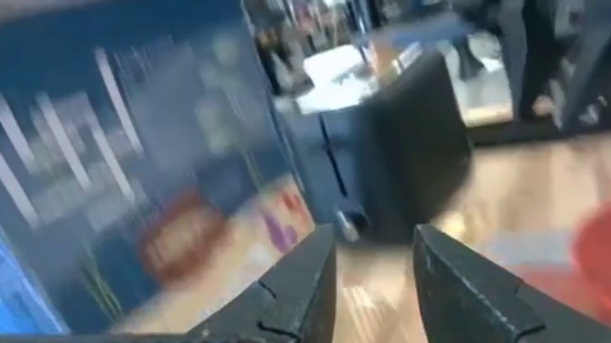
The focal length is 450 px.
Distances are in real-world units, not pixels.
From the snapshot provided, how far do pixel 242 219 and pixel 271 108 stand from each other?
9.0 centimetres

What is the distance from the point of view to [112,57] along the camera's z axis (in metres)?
0.25

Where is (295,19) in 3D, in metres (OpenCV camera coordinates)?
(-0.094, -1.564, 4.603)

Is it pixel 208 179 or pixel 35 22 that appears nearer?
pixel 35 22

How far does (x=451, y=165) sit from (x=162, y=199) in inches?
15.21

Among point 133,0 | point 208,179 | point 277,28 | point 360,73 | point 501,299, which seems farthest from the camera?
point 277,28

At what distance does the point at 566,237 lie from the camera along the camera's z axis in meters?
0.41

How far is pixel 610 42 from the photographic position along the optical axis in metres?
0.24

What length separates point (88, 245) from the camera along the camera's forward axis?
9.42 inches

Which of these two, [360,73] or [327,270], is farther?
[360,73]

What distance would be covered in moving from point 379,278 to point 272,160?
7.50 inches

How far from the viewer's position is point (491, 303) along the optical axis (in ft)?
0.21

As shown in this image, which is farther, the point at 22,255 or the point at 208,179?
the point at 208,179

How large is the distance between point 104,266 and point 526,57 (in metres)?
0.29

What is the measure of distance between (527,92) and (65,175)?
0.29 meters

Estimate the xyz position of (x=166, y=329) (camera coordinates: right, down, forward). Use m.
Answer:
(-0.081, 0.093, 0.268)

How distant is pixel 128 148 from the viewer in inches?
10.24

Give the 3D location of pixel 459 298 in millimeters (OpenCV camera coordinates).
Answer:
(26, 21, 74)

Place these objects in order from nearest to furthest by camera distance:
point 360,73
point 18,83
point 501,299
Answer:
point 501,299 < point 18,83 < point 360,73

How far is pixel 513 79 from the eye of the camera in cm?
29.9

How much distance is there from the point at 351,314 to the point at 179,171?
14.5 centimetres

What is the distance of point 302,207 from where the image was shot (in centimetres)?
38.0

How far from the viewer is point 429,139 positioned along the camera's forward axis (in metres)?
0.50
